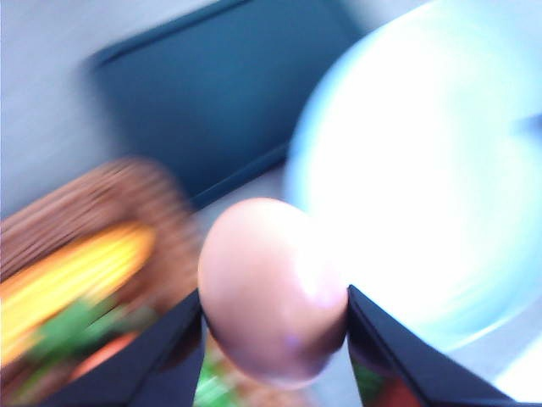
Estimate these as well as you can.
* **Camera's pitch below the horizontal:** 73°
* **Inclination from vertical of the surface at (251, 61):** 89°
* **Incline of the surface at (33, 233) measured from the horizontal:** 68°
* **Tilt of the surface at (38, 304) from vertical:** 81°
